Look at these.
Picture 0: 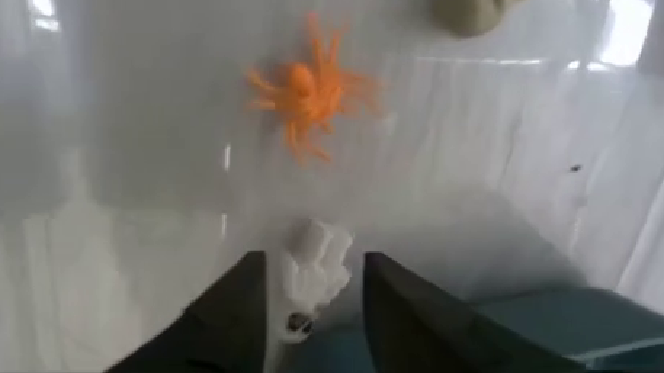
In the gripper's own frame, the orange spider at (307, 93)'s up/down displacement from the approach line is 1.5 in up.
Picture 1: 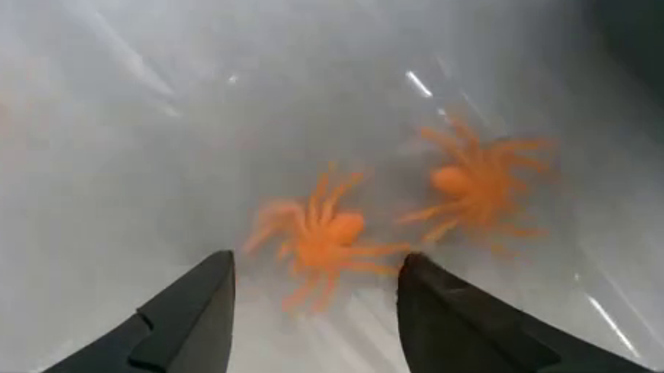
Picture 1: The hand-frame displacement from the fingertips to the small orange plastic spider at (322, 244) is 0.0 in to the left, 0.3 in up and 0.2 in forward.
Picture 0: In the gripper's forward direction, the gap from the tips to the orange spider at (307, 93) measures 0.8 in.
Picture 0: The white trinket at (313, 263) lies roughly 1.0 in from the fingertips.
